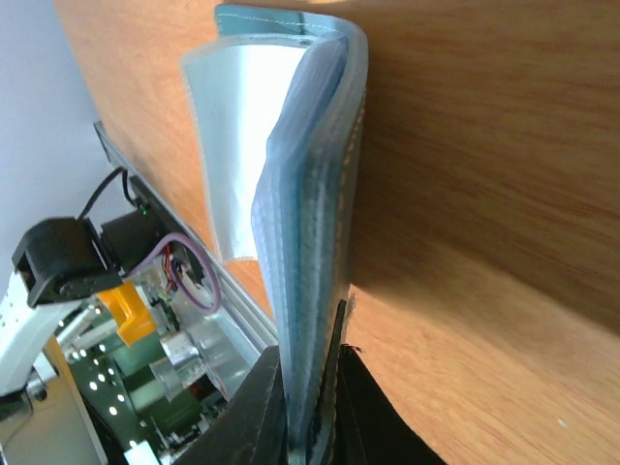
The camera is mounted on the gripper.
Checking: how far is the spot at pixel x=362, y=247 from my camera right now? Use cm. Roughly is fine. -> 14 centimeters
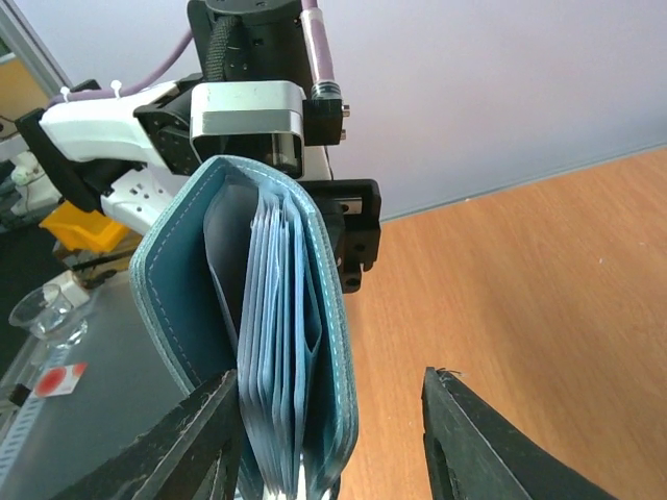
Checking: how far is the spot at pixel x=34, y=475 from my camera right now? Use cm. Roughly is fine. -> 55 centimeters
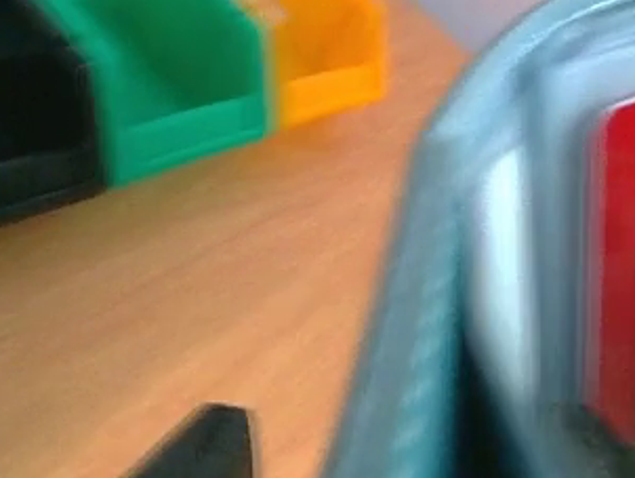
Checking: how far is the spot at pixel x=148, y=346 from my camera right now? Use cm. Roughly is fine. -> 41 centimeters
